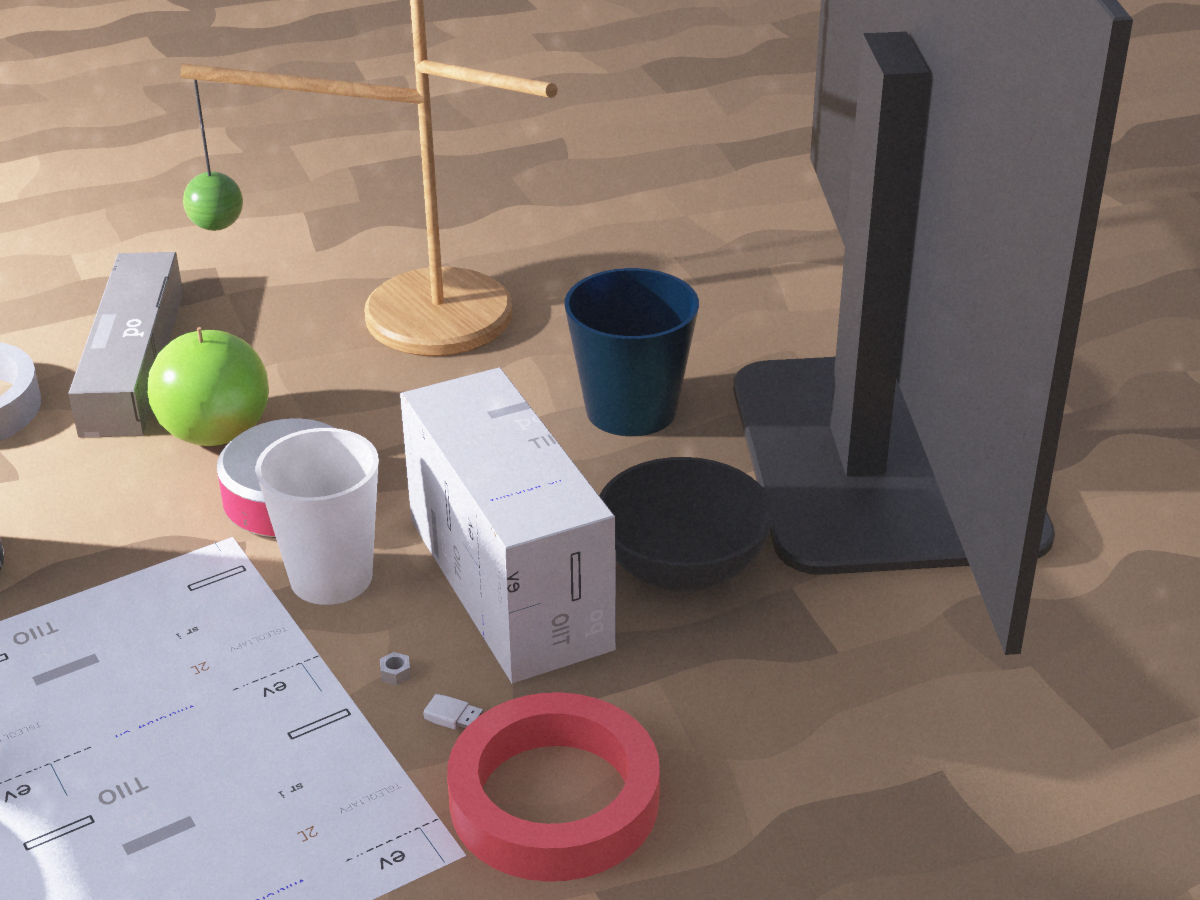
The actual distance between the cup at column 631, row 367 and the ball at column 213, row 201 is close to 31 cm.
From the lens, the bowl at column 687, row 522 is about 109 cm away.
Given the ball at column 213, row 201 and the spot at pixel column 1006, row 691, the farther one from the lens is the ball at column 213, row 201.
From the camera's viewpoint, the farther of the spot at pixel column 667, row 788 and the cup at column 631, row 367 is the cup at column 631, row 367.
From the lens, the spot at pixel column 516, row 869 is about 88 cm away.
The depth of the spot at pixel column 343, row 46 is 168 cm.
